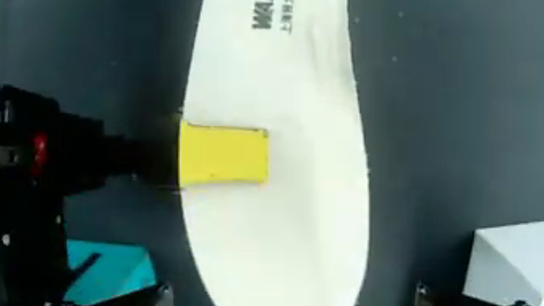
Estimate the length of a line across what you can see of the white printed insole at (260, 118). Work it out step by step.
Real size ≈ 7.5 cm
Edge pixels: (185, 118), (360, 118)
Size in pixels = 360 - 185 = 175 px
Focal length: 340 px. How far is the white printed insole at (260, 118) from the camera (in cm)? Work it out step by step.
Depth = focal length × real size / size in pixels = 340 × 7.5 / 175 = 14.6 cm
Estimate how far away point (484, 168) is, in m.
0.337
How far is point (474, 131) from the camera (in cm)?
32.6
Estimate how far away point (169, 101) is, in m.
0.310
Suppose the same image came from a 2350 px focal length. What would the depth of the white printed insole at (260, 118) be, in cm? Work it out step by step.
Depth = focal length × real size / size in pixels = 2350 × 7.5 / 175 = 100.7 cm
